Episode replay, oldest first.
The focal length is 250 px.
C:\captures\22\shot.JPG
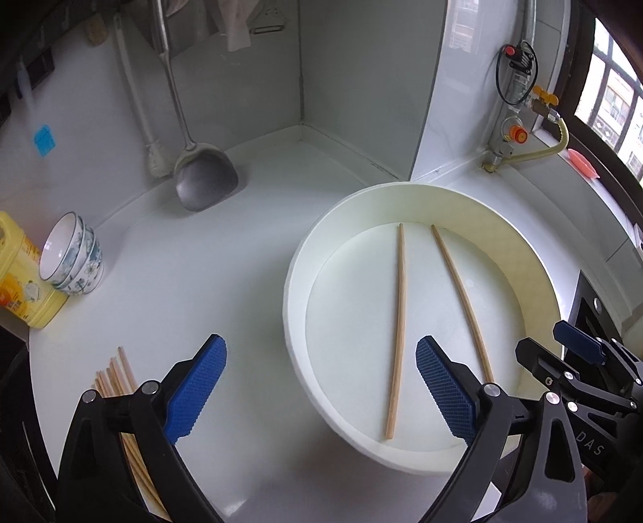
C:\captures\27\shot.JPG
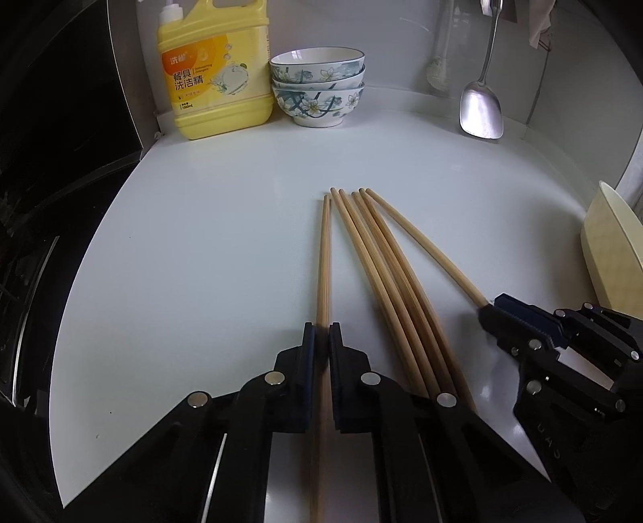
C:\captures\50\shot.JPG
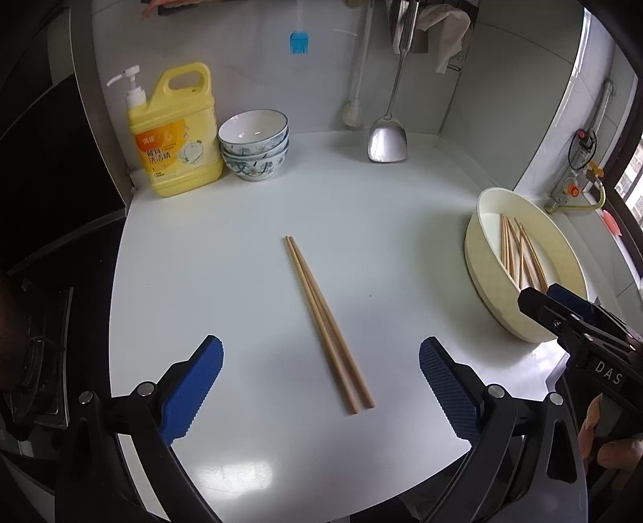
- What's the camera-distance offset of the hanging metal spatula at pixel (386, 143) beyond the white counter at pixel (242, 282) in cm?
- around 13.9 cm
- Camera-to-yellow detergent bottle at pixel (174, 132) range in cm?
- around 27.9 cm
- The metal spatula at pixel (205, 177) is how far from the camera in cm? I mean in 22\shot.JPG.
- around 31.3 cm
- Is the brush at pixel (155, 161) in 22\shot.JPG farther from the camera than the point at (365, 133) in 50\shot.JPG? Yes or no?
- no
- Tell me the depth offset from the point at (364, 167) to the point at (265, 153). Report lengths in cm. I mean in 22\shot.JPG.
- around 6.5 cm
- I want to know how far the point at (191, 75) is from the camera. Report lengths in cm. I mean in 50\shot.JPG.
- around 24.5 cm
